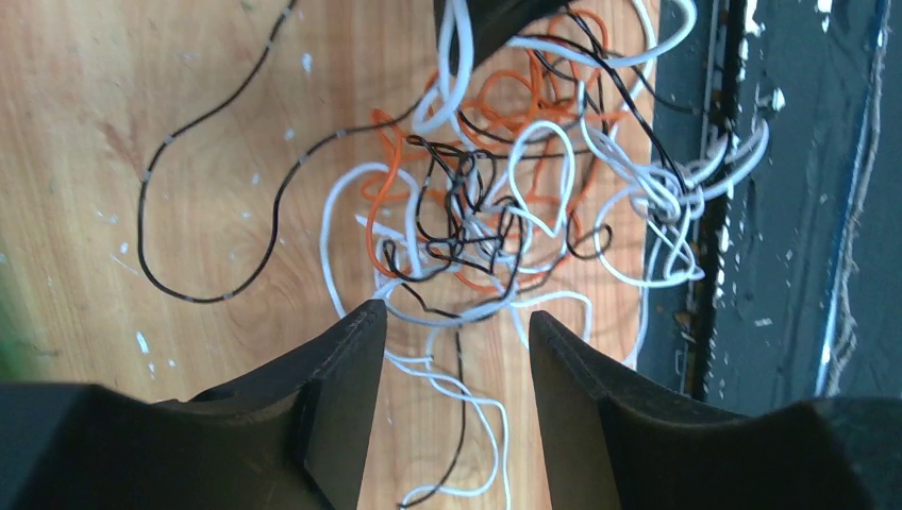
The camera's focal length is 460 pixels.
whats the distance to the dark rail located at (766, 266) from the gripper fingers
Answer in a sentence. The Euclidean distance from the gripper fingertips to the dark rail located at (766, 266) is 16.4 cm.
